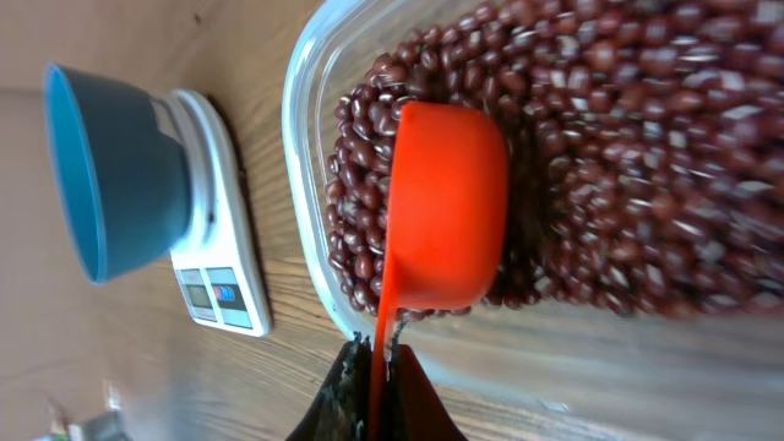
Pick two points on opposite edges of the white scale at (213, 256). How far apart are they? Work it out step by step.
Physical size ≈ 21.4 cm
Edges: (177, 89), (230, 331)
Apparent size = √((230 − 177)² + (331 − 89)²) = 248 px
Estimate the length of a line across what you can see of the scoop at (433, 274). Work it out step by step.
Physical size ≈ 2.8 cm
Edges: (384, 270), (491, 280)
Apparent size = √((491 − 384)² + (280 − 270)²) = 107 px
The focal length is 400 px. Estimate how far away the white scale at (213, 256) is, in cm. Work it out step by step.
Depth = focal length × physical size / apparent size = 400 × 21.4 / 248 = 34.5 cm
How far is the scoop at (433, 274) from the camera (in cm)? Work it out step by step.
Depth = focal length × physical size / apparent size = 400 × 2.8 / 107 = 10.5 cm
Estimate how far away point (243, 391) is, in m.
0.398
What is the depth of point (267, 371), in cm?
35.1
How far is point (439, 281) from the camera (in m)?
0.100
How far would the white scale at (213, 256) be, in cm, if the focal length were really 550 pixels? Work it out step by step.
Depth = focal length × physical size / apparent size = 550 × 21.4 / 248 = 47.5 cm
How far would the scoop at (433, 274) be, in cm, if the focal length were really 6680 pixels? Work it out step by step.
Depth = focal length × physical size / apparent size = 6680 × 2.8 / 107 = 174.8 cm
